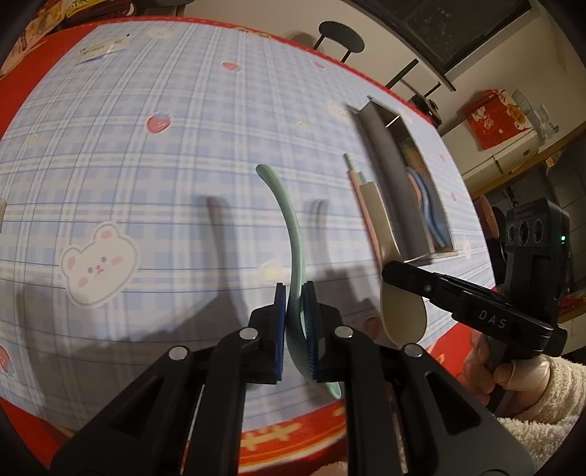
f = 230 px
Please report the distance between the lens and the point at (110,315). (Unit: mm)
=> 107 mm
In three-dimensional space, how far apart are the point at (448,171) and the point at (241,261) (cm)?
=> 63.7 cm
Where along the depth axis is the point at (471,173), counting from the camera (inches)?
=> 54.5 in
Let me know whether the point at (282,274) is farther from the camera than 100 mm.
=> Yes
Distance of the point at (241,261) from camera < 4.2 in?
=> No
